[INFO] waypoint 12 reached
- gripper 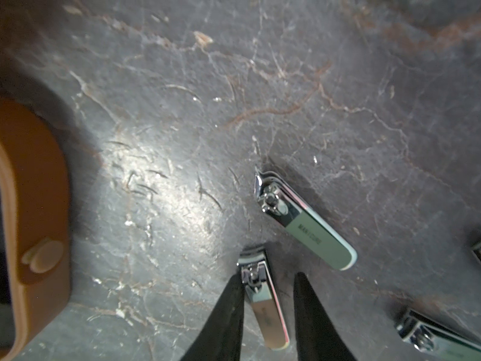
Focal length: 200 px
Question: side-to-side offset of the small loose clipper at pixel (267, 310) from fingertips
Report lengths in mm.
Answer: left: 2 millimeters

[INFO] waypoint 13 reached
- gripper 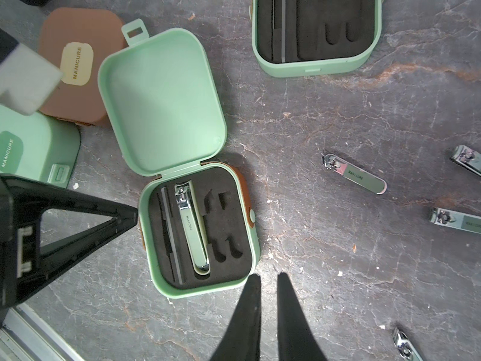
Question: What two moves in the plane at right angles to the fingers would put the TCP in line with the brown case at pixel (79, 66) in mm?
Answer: left: 200 millimeters / up: 89 millimeters

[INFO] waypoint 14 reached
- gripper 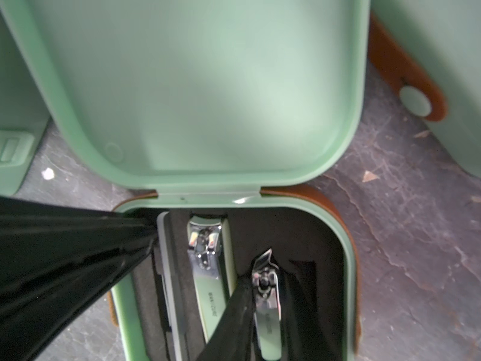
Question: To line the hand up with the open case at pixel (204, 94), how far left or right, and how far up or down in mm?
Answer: left: 23 millimeters / up: 80 millimeters

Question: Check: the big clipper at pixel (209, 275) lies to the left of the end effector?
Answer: yes

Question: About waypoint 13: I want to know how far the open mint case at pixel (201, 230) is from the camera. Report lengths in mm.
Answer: 201 millimeters

